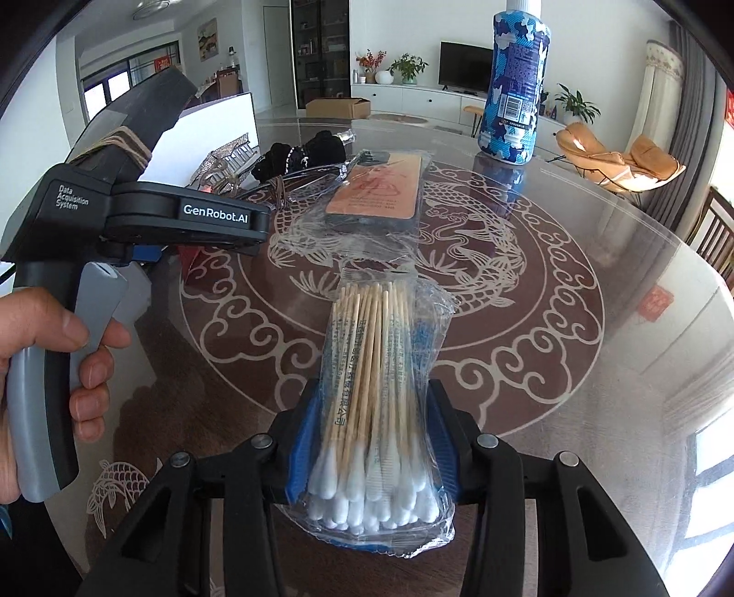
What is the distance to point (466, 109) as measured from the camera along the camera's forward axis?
1.782 m

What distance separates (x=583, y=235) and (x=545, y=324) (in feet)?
0.527

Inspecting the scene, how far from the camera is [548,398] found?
0.125m

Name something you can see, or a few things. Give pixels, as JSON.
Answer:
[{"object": "round glass-topped table", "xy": [597, 368]}, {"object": "tall blue bottle", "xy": [514, 83]}]

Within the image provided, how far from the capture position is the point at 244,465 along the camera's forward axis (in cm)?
6.2

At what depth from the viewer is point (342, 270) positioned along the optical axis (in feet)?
0.606

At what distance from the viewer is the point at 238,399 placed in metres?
0.127

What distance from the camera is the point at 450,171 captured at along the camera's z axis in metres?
0.297

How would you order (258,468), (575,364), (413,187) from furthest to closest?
(413,187) > (575,364) > (258,468)

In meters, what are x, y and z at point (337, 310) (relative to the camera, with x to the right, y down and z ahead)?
(-0.017, -0.003, 0.142)

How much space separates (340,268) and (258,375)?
88 mm

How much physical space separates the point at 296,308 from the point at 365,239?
0.078 metres

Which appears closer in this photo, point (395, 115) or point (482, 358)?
point (482, 358)

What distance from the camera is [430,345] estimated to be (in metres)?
0.126

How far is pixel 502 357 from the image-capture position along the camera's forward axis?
14.2 cm

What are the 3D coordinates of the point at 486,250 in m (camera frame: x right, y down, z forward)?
(0.089, -0.051, 0.201)

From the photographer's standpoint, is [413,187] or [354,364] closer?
[354,364]

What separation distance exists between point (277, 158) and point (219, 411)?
249mm
